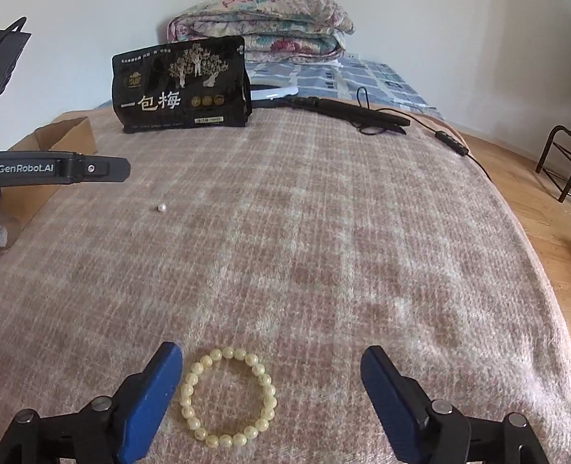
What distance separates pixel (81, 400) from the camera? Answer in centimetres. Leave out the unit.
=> 13
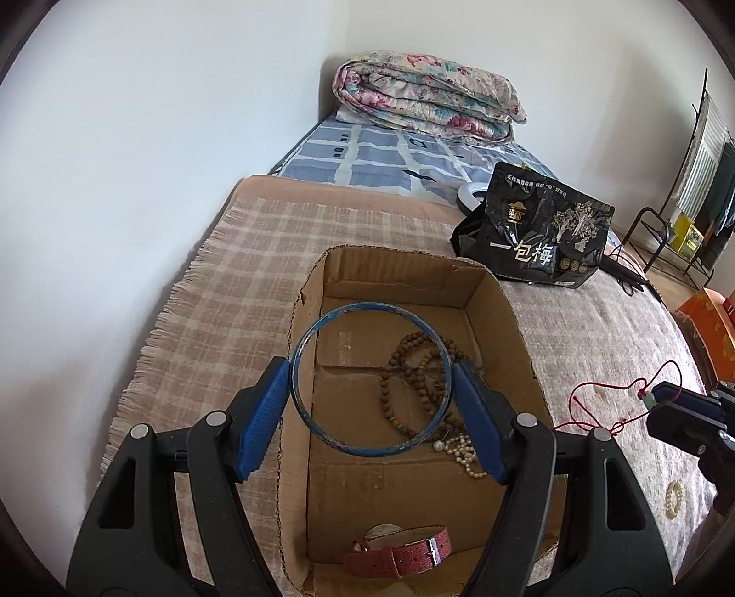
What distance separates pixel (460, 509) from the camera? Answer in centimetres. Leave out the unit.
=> 15
